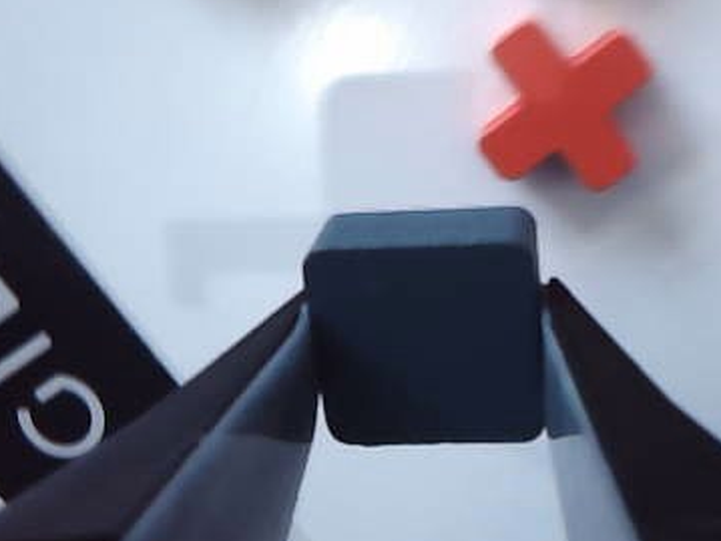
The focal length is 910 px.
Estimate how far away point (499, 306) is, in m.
0.110
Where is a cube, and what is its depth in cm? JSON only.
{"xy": [428, 334], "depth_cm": 11.2}
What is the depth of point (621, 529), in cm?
6.3
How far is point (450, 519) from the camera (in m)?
0.200
